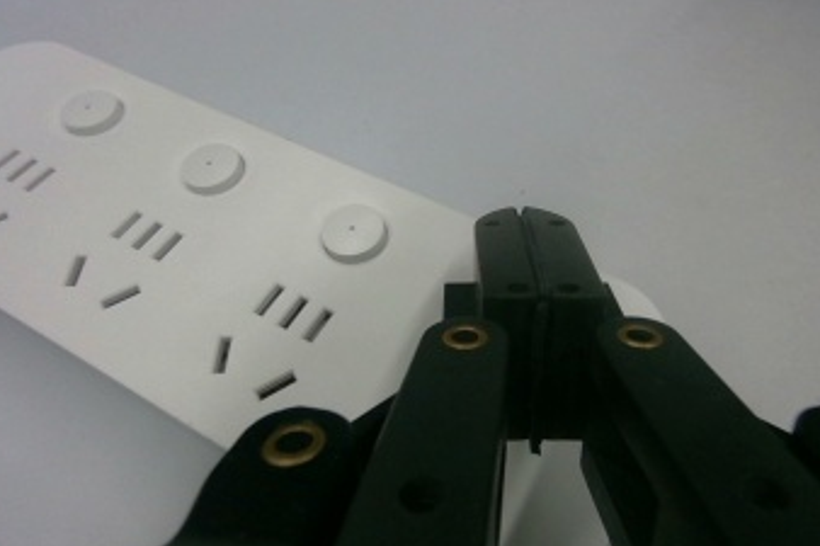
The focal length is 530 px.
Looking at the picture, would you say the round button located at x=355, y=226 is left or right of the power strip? Right
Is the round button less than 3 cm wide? Yes
